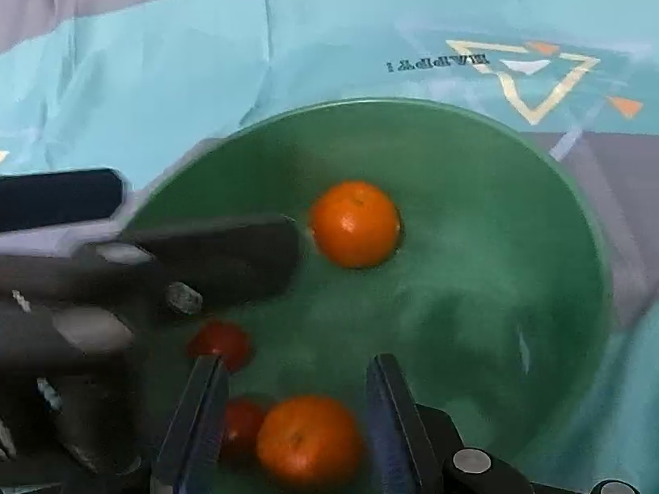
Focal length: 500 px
In standard image coordinates, where y grows downward, which of the orange fruit at (354, 223) or the red tomato at (224, 340) has the larger y value?

The red tomato.

Suppose the image is mirrored across its horizontal midline. Is the green bowl at (489, 304) then right or left of centre?

Right.

Were the photo printed and hung upside down on a wall, which of the orange fruit at (354, 223) or the red tomato at (224, 340) would be seen nearer the ceiling?

The red tomato.

If the red tomato at (224, 340) is going to bump into the orange fruit at (354, 223) by moving sideways, it has to move which way in the picture, right or left?

Right.

